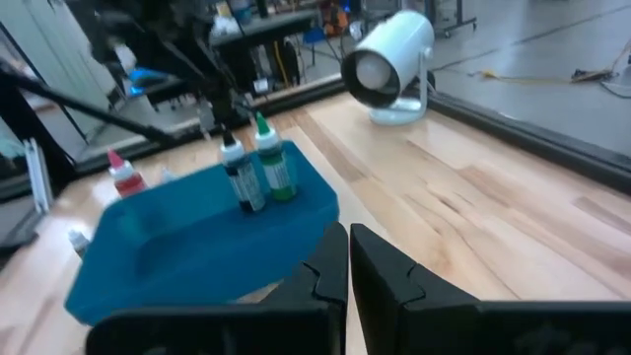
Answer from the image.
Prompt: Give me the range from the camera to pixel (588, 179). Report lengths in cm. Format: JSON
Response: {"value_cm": 34.9}

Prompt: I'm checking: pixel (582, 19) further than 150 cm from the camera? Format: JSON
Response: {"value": true}

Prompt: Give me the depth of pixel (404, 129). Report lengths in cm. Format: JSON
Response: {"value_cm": 54.9}

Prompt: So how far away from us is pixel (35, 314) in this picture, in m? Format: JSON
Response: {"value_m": 0.364}

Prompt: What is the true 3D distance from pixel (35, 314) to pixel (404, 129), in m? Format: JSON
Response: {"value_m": 0.563}

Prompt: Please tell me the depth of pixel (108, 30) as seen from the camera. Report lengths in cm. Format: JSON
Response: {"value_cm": 33.0}

